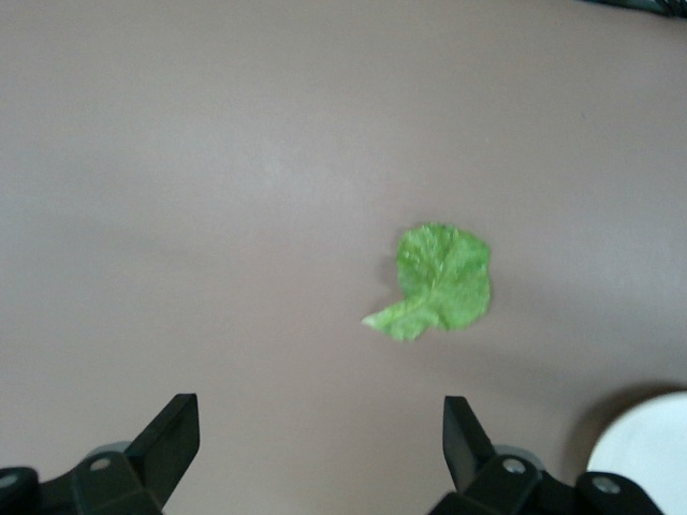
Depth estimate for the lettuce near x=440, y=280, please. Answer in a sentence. Its depth is about 49.4 cm.
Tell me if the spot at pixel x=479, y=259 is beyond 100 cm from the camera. no
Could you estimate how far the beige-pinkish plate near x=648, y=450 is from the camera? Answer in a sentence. The beige-pinkish plate near x=648, y=450 sits about 47.2 cm away.
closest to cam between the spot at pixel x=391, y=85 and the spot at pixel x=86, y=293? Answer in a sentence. The spot at pixel x=391, y=85 is closest.
